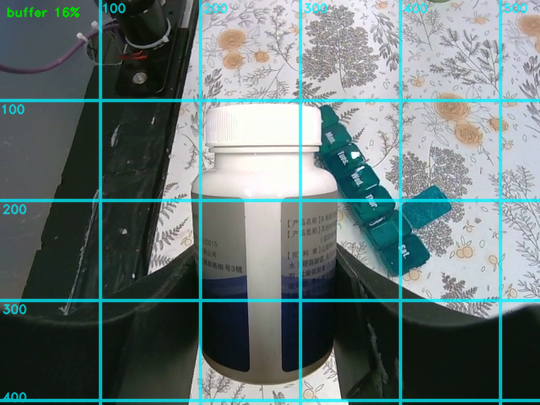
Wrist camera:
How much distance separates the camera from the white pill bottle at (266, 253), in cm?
Somewhere near 9.4 cm.
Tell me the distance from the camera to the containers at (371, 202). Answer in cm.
Estimated at 33.0 cm.
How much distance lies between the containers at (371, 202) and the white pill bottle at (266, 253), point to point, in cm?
My estimate is 25.7 cm.
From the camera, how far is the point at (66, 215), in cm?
The camera is 37.7 cm from the point at (66, 215).
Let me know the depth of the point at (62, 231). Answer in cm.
Looks like 36.9 cm.
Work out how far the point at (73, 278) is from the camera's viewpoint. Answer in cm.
Roughly 34.7 cm.
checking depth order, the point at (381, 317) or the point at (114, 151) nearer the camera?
The point at (381, 317) is closest.
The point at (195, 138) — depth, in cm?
40.3 cm or so.
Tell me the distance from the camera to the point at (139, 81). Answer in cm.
Maybe 44.0 cm.
